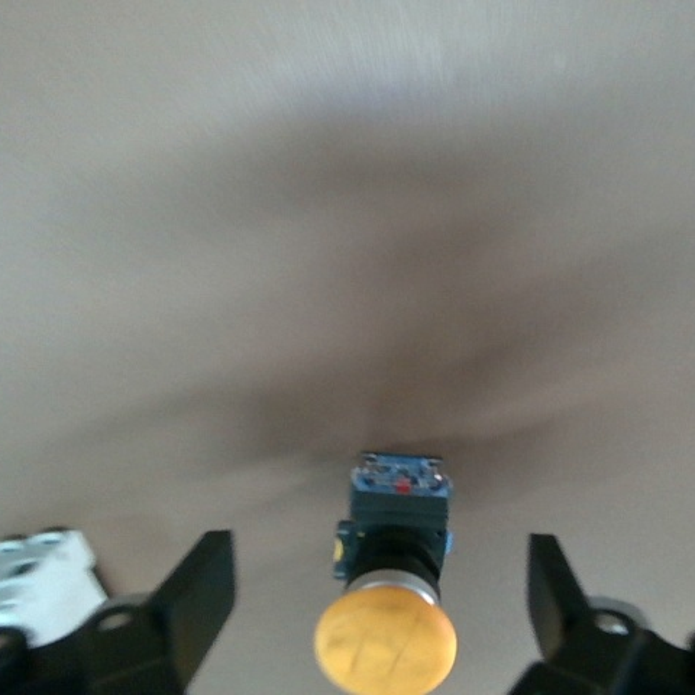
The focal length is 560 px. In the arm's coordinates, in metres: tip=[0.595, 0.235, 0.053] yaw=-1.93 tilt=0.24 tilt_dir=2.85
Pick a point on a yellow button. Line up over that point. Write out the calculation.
Yellow button: at (382, 643)
Going straight down, the gripper lands at: (386, 553)
Gap right in the image ≈ 0.000 m
Gap up in the image ≈ -0.011 m
Image right, in the arm's axes = (cos(yaw), sin(yaw)) = (cos(-1.93), sin(-1.93)) = (-0.352, -0.936)
Image up, in the arm's axes = (-sin(yaw), cos(yaw)) = (0.936, -0.352)
Move = gap right × image right + gap up × image up = 0.000 × (-0.352, -0.936) + (-0.011) × (0.936, -0.352) = (-0.010, 0.004) m
Goal = tip + move = (0.595, 0.235) + (-0.010, 0.004) = (0.585, 0.239) m
Distance to move = √((-0.010)² + 0.004²) = 0.011 m
Lined up before moving (within 0.02 m)? 0.011 < 0.02, so yes
